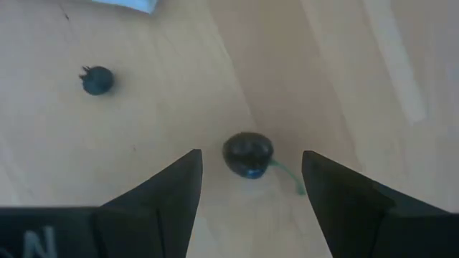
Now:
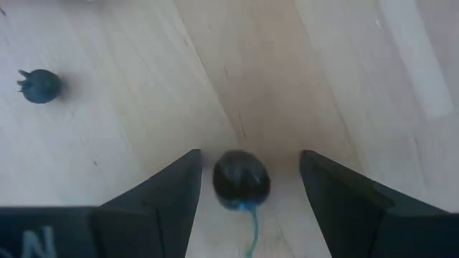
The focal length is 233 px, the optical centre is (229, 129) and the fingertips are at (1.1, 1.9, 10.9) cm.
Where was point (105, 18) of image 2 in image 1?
[154, 28]
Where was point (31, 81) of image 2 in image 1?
[91, 76]
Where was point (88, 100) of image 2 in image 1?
[134, 94]
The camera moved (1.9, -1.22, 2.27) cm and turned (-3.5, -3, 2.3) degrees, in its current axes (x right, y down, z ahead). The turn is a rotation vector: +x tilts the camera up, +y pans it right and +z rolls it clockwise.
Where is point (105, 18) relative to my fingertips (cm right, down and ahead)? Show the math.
Match in image 1: (154, 28)
Lens distortion: small
Corrected for the turn = (154, 28) rotated by (3.5, 3, -2.3) degrees = (161, 15)
Parallax in x = 161 − 105 = 56 px
Pixels from centre = 161 − 229 = -68 px
Depth = (focal length × move right − pixels from centre × move ahead) / parallax = (233 × 1.9 − (-68) × 2.27) / 56 = (442.7 − (-154.36)) / 56 = 597.06 / 56 = 10.7 cm
Right of the camera = (x − centre x) × depth / focal length = (105 − 229) × 10.7 / 233 = -5.7 cm
Down from the camera = (y − centre y) × depth / focal length = (18 − 129) × 10.7 / 233 = -5.1 cm
Offset = (right, down, depth) − fingertips = (-5.7, -5.1, 10.7) − (1.1, 1.9, 10.9) = (-6.8, -7.0, -0.2) cm
Between the fingers? no
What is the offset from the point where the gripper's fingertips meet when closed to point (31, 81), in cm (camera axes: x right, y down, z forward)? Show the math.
Match in image 1: (91, 76)
Lens distortion: small
Corrected for the turn = (91, 76) rotated by (3.5, 3, -2.3) degrees = (103, 68)
Parallax in x = 103 − 31 = 72 px
Pixels from centre = 103 − 229 = -126 px
Depth = (focal length × move right − pixels from centre × move ahead) / parallax = (233 × 1.9 − (-126) × 2.27) / 72 = (442.7 − (-286.02)) / 72 = 728.72 / 72 = 10.1 cm
Right of the camera = (x − centre x) × depth / focal length = (31 − 229) × 10.1 / 233 = -8.6 cm
Down from the camera = (y − centre y) × depth / focal length = (81 − 129) × 10.1 / 233 = -2.1 cm
Offset = (right, down, depth) − fingertips = (-8.6, -2.1, 10.1) − (1.1, 1.9, 10.9) = (-9.7, -4.0, -0.8) cm
Between the fingers? no
